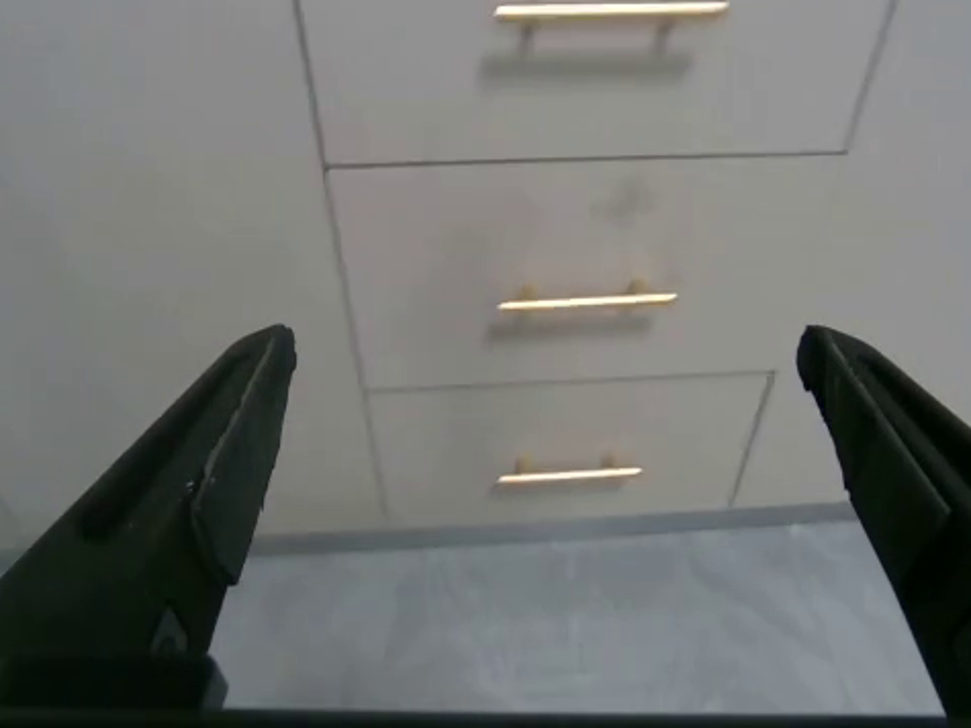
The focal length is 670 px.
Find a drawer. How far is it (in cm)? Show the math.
Pixel: (448, 86)
Opposite edges: (315, 77), (865, 77)
Size in the image = 865 - 315 = 550 px
Actual size ~ 38.8 cm
Distance = focal length * actual size / size in the image = 670 * 38.8 / 550 = 47.3 cm
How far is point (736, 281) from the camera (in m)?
0.577
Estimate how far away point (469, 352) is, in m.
0.606
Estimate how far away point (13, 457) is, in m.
0.650
